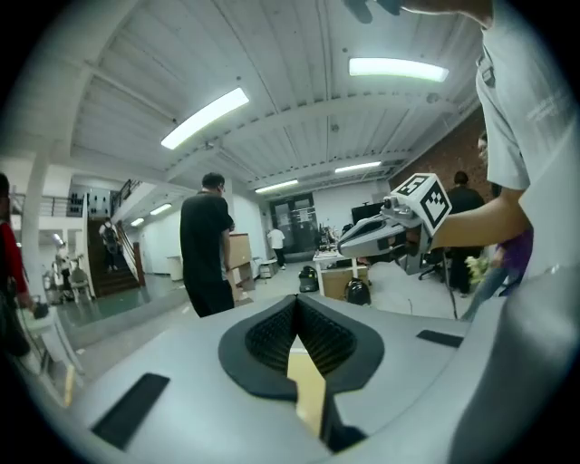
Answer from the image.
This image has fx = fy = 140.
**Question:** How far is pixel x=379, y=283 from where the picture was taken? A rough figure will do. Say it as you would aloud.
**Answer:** two hundred twenty-five centimetres

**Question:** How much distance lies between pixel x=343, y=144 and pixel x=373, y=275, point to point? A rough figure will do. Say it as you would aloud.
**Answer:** three hundred two centimetres

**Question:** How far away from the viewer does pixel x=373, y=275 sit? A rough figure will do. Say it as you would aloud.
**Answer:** two hundred sixty-eight centimetres

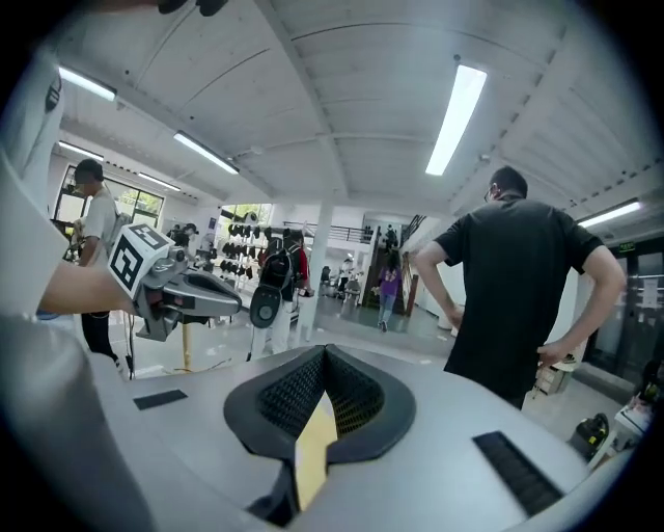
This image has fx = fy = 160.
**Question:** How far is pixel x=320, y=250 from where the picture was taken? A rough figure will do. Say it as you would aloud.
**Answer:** three hundred thirteen centimetres

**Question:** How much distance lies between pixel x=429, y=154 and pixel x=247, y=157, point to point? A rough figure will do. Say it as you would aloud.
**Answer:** two hundred seventy-three centimetres

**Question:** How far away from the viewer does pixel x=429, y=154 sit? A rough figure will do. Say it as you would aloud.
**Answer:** one hundred fifty-three centimetres

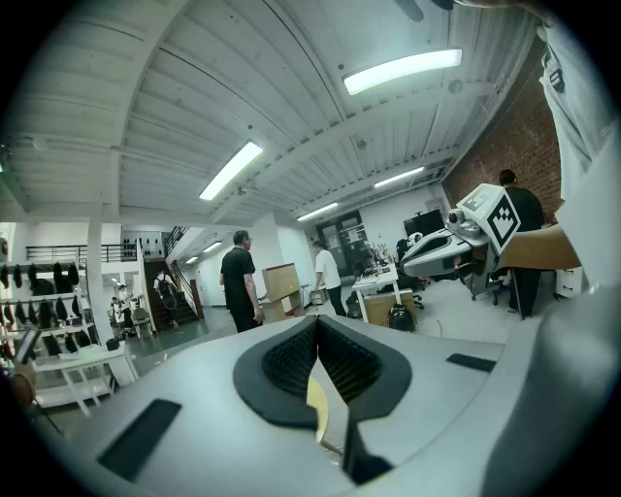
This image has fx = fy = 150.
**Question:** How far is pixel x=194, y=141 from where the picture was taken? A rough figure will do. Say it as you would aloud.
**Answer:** one hundred twenty-one centimetres

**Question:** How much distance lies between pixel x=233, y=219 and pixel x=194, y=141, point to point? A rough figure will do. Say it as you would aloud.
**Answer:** two hundred fifty-seven centimetres

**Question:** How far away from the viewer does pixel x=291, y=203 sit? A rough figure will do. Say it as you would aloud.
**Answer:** three hundred eighty-seven centimetres

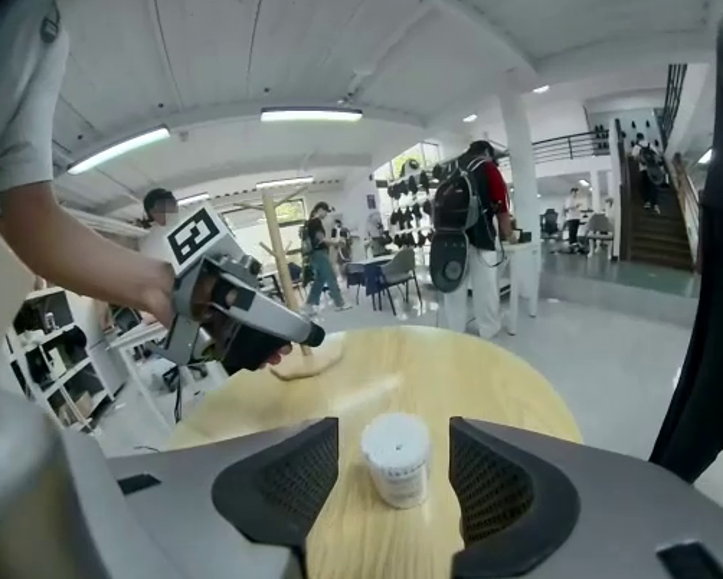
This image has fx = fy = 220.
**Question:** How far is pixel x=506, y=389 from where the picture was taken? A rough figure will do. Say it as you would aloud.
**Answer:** twenty-five centimetres

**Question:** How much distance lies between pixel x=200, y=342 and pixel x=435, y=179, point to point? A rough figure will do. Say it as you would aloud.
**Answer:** three hundred two centimetres

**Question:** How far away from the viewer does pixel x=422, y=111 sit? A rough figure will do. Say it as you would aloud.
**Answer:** two hundred sixty-six centimetres

